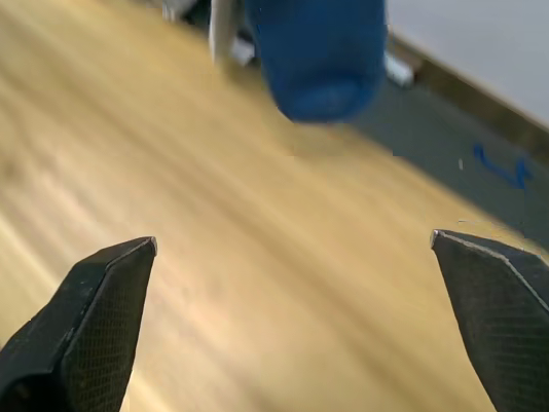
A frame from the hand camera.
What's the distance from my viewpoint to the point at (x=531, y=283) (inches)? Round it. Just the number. 3
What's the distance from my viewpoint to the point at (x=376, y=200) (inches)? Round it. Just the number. 13
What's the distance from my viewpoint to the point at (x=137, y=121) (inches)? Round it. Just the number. 15
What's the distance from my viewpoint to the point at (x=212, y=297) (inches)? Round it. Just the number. 11
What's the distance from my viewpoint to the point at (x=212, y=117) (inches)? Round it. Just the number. 15
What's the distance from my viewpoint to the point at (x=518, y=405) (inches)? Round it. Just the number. 3
